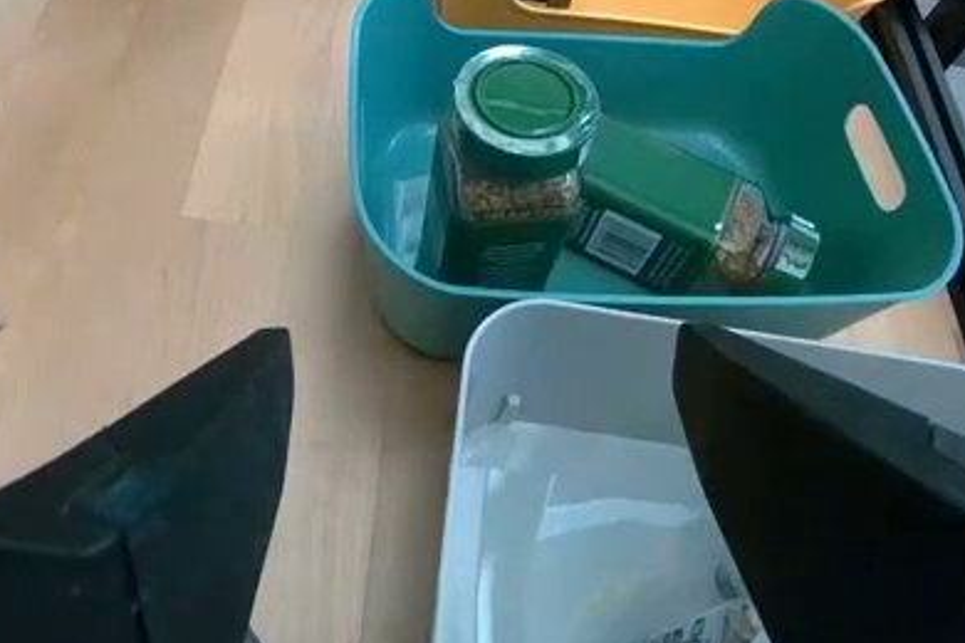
Moving sideways, through which edge could the teal bin seen at <916, 231> leave the frame after the shorter trip: left or right?
Right.
If the teal bin seen at <916, 231> must leave the photo by the nearest side, which way does it travel, left or right?
Right.
